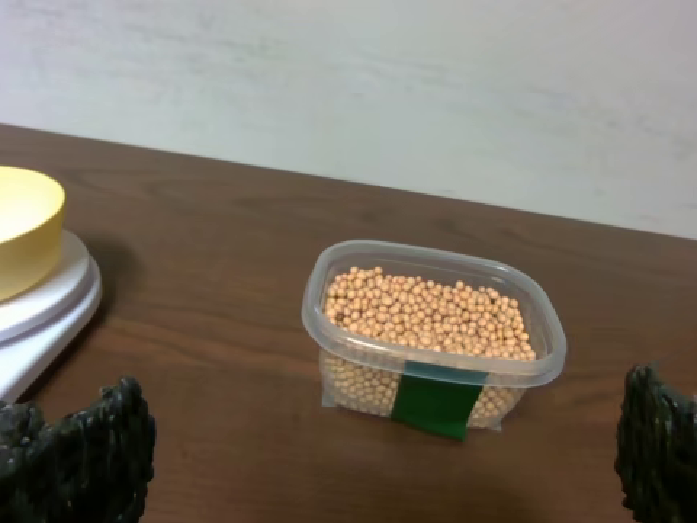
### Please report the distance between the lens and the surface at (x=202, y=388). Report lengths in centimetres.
Around 30.6 centimetres.

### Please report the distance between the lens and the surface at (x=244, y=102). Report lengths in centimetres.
Around 57.4 centimetres.

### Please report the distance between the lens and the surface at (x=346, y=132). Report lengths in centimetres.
Around 58.6 centimetres.

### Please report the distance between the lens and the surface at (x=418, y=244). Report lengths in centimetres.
Around 49.6 centimetres.

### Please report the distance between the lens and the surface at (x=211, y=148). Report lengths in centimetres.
Around 60.7 centimetres.

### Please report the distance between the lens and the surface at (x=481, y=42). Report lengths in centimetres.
Around 52.3 centimetres.

